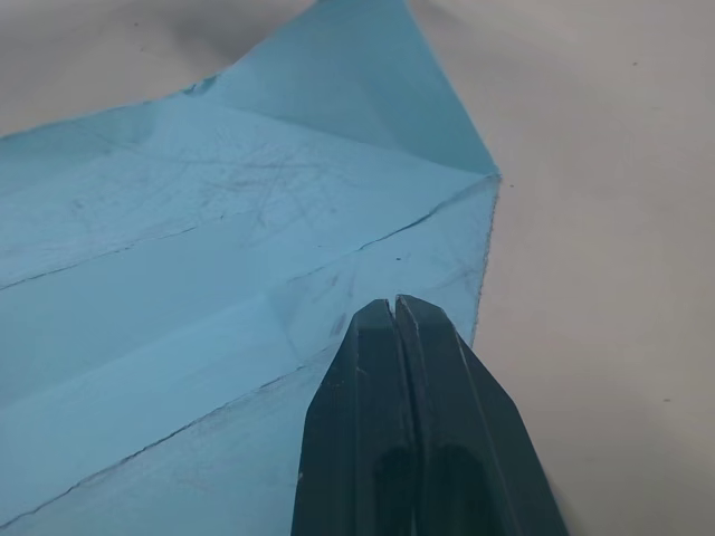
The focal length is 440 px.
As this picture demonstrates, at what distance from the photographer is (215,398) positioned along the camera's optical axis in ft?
0.304

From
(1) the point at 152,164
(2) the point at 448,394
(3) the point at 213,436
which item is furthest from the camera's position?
(1) the point at 152,164

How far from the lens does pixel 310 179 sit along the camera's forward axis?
0.127m

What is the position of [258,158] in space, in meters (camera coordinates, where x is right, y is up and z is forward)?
(-0.029, 0.032, 0.130)

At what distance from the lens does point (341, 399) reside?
66 millimetres

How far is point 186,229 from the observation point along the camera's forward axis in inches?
4.70

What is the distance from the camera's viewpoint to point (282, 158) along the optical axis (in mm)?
130

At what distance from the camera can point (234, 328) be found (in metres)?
0.103

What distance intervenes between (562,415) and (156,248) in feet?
0.351

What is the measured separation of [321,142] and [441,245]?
0.161 ft

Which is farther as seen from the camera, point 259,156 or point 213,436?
point 259,156

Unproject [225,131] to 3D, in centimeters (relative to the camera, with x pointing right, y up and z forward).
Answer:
(-4.1, 4.1, 13.5)

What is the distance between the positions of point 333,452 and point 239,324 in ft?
0.170

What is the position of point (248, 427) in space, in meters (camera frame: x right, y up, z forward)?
(-0.022, -0.033, 0.089)

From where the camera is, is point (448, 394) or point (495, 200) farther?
point (495, 200)

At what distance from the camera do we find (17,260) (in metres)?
0.111

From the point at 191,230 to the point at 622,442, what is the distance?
0.115 meters

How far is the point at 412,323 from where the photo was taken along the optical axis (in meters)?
0.075

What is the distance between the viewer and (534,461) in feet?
0.198

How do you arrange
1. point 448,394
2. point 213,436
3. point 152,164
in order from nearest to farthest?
point 448,394, point 213,436, point 152,164

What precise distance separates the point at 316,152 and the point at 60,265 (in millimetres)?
75

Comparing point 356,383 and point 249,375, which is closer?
point 356,383

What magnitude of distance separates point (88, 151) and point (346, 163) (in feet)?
0.255
